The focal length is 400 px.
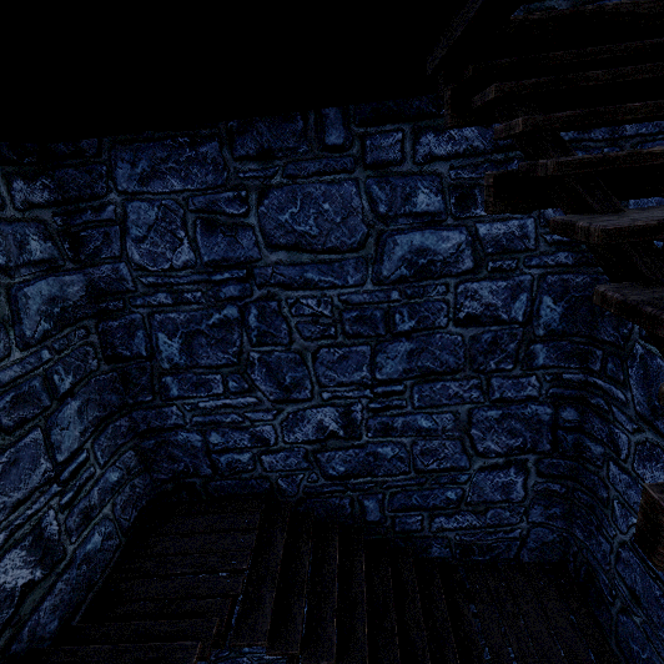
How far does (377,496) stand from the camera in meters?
5.76

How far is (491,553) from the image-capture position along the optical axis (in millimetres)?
6058

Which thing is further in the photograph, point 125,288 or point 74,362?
point 125,288

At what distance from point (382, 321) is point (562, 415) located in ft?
8.74

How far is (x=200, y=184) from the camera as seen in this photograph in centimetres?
435

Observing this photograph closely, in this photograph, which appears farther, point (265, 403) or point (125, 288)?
point (265, 403)

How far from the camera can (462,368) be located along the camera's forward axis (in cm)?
500

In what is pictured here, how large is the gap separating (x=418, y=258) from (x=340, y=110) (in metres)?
1.76

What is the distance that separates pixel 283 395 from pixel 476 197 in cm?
329

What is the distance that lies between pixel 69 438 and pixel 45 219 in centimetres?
234

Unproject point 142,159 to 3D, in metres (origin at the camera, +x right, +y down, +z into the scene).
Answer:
(-2.02, -1.86, 4.28)

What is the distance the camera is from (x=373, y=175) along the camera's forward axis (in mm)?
4247

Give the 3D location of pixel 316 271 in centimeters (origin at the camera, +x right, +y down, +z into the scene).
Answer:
(-18, -71, 464)

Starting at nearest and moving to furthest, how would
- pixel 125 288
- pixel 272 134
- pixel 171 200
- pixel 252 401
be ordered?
pixel 272 134
pixel 171 200
pixel 125 288
pixel 252 401

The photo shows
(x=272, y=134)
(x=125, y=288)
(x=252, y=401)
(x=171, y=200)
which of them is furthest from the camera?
(x=252, y=401)

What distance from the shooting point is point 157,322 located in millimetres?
4944

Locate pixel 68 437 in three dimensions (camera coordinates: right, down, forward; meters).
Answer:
(-2.82, 1.12, 4.32)

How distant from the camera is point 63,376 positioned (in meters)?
4.32

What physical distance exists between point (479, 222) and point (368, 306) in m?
1.54

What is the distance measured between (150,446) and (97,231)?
9.41ft

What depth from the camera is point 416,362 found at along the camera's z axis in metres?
5.00

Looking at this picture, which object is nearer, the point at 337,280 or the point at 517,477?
the point at 337,280

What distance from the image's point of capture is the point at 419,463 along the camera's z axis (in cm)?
553
